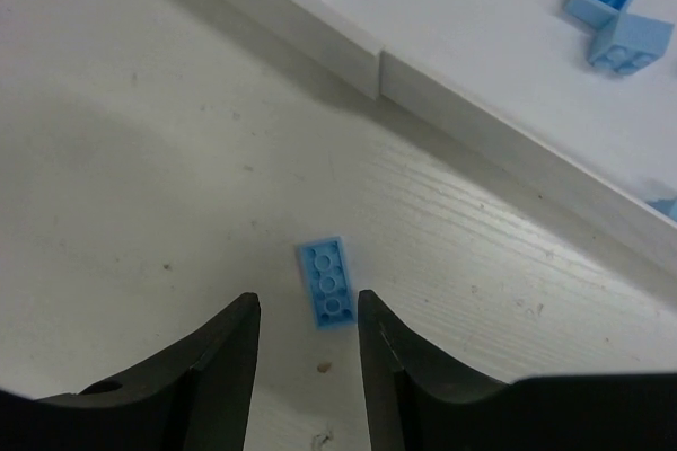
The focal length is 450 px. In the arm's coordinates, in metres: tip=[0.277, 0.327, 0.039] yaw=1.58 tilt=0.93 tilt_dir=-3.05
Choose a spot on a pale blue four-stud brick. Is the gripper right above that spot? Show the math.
Pale blue four-stud brick: at (633, 40)
Going straight down, the gripper lands at: (313, 297)
Error right in the image ≈ 0.102 m
Error up in the image ≈ 0.079 m
Image right, in the arm's axes = (cos(yaw), sin(yaw)) = (cos(1.58), sin(1.58)) = (-0.009, 1.000)
Image up, in the arm's axes = (-sin(yaw), cos(yaw)) = (-1.000, -0.009)
Move = error right × image right + error up × image up = 0.102 × (-0.009, 1.000) + 0.079 × (-1.000, -0.009) = (-0.080, 0.101) m
Goal = tip + move = (0.277, 0.327) + (-0.080, 0.101) = (0.197, 0.428) m
Length of the move = √((-0.080)² + 0.101²) = 0.129 m
Lined up (within 0.02 m)? 0.129 ≥ 0.02, so no
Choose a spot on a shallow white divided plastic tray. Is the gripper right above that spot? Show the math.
Shallow white divided plastic tray: at (475, 49)
Going straight down, the gripper lands at: (313, 297)
Error right in the image ≈ 0.059 m
Error up in the image ≈ 0.086 m
Image right, in the arm's axes = (cos(yaw), sin(yaw)) = (cos(1.58), sin(1.58)) = (-0.009, 1.000)
Image up, in the arm's axes = (-sin(yaw), cos(yaw)) = (-1.000, -0.009)
Move = error right × image right + error up × image up = 0.059 × (-0.009, 1.000) + 0.086 × (-1.000, -0.009) = (-0.087, 0.058) m
Goal = tip + move = (0.277, 0.327) + (-0.087, 0.058) = (0.190, 0.385) m
Length of the move = √((-0.087)² + 0.058²) = 0.105 m
Lined up (within 0.02 m)? 0.105 ≥ 0.02, so no
